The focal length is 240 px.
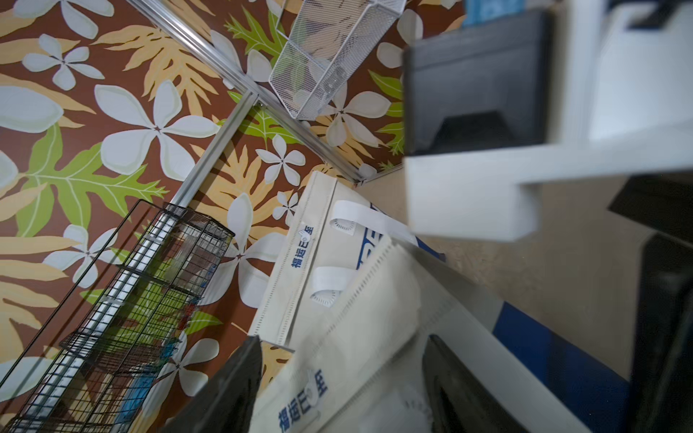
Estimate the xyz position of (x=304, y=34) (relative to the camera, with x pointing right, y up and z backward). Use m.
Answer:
(-0.079, 0.337, -0.490)

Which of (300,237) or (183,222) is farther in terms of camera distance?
(183,222)

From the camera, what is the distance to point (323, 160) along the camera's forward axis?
78.9 cm

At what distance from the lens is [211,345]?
53.2 cm

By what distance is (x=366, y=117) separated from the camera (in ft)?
2.055

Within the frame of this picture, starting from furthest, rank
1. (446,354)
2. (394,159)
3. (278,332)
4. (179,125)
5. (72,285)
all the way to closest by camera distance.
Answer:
1. (394,159)
2. (179,125)
3. (72,285)
4. (278,332)
5. (446,354)

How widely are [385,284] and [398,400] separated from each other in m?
0.044

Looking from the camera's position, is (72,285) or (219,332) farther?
(219,332)

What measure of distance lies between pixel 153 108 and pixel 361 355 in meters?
0.654

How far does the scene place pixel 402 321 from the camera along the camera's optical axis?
0.108m

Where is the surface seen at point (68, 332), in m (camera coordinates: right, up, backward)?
(-0.463, -0.189, -0.408)

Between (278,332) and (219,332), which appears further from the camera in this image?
(219,332)

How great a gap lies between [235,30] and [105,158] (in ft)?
1.196

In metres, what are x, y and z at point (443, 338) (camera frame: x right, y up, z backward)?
(0.040, -0.047, -0.097)

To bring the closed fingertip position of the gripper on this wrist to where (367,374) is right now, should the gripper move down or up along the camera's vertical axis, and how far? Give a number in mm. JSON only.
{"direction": "down", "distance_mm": 18}

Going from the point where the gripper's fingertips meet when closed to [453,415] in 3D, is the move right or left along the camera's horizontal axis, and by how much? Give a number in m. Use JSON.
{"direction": "right", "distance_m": 0.035}

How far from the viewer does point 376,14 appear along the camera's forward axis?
0.948 ft

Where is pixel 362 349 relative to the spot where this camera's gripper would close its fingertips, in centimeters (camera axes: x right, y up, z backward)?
(0.9, -1.1, -2.1)

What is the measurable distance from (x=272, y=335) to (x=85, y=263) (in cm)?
45.1

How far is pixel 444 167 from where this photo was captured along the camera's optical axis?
5.6 cm

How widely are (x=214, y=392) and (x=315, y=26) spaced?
558 millimetres

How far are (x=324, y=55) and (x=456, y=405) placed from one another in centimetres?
58.2

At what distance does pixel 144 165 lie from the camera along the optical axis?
0.504 meters

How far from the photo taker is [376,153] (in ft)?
2.409

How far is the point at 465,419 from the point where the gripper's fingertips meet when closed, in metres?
0.044

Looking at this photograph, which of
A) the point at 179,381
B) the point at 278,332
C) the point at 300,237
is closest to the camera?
the point at 278,332

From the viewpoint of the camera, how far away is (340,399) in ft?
0.376
